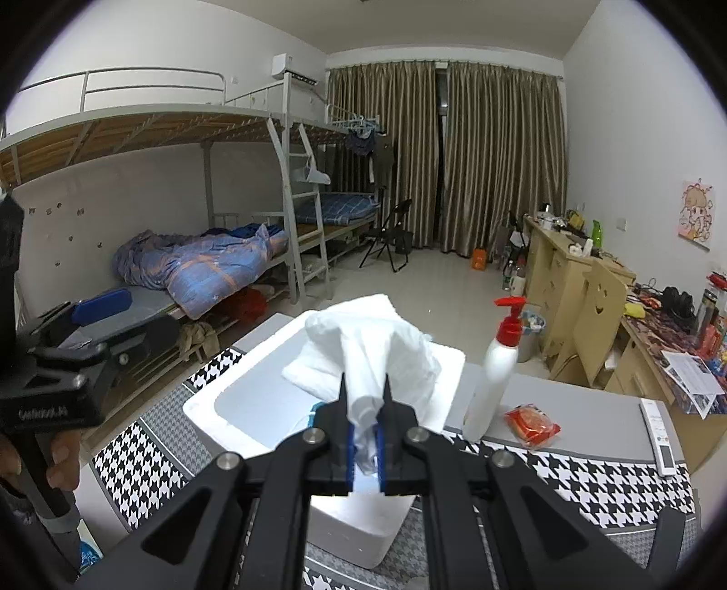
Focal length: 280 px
(1) Where along the depth axis is the spot at [580, 210], counting from the camera? Use a full sentence.
Solution: The image puts the spot at [580, 210] at a depth of 7.1 ft.
(2) I need to know which of the spot at [401, 295] and the spot at [563, 346] is farther from the camera. Use a full sentence.
Solution: Between the spot at [401, 295] and the spot at [563, 346], the greater distance from the camera belongs to the spot at [401, 295].
(3) Kindly provide the distance between the spot at [290, 83] and the spot at [440, 231]. Use a full sentence.
Solution: A straight line from the spot at [290, 83] to the spot at [440, 231] would be 9.2 ft long.
(4) Using depth, how far is the spot at [401, 295] from the spot at [580, 210]? Use a full sentence.
Solution: The actual distance between the spot at [401, 295] and the spot at [580, 210] is close to 7.3 ft.
(5) What's the z-distance of the spot at [290, 83] from the camera? Use a full sentence.
Solution: The camera sees the spot at [290, 83] at a depth of 4.8 ft.
(6) Would you say the spot at [476, 266] is behind the spot at [160, 182], depth-wise, from the camera's view? (Y/N)
Solution: Y
(7) I'd like the distance from the camera to the spot at [440, 231]. Use a full sentence.
Solution: The spot at [440, 231] is at a depth of 12.1 ft.
